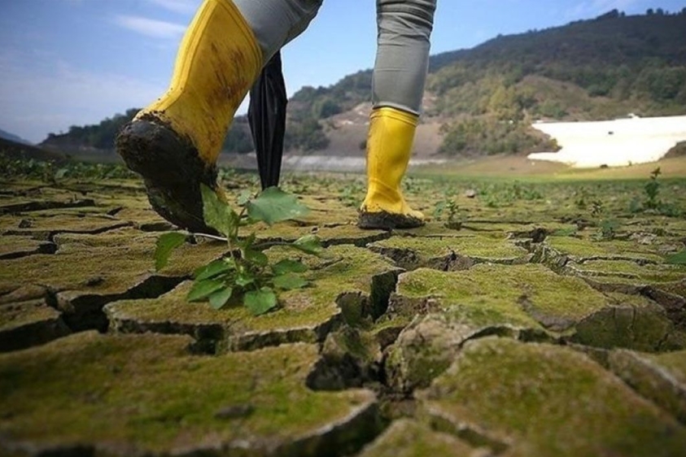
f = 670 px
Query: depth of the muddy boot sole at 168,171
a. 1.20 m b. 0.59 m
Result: a.
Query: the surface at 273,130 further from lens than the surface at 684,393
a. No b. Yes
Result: b.
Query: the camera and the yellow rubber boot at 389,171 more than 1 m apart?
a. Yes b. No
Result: a.
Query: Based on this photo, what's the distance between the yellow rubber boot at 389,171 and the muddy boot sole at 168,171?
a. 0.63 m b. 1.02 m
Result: a.
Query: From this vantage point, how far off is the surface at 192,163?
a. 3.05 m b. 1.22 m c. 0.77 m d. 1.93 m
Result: b.
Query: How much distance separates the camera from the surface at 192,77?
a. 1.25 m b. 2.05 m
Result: a.
